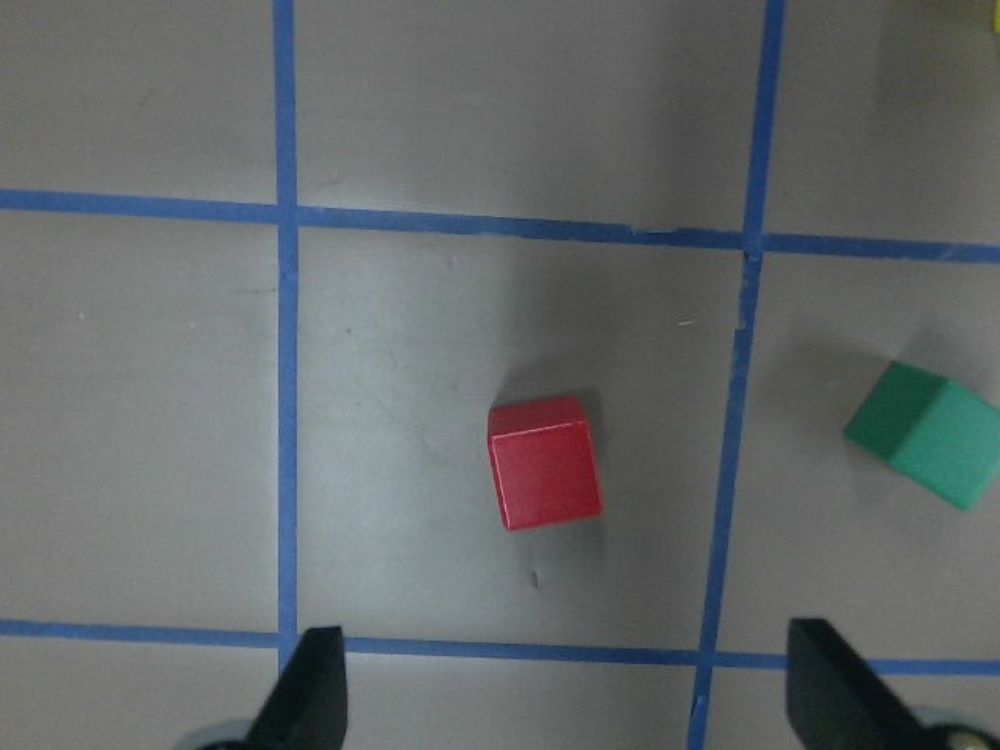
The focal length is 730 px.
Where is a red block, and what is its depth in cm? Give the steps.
Pixel: (539, 441)
Opposite edges: (532, 402), (554, 522)
Span in pixels = √((554 - 532)² + (522 - 402)²) = 122 px
Real span ≈ 6.3 cm
Depth = focal length · real span / span in pixels = 730 · 6.3 / 122 = 37.7 cm
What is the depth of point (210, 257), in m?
0.367
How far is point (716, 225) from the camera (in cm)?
37.1
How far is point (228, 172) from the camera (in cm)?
35.8
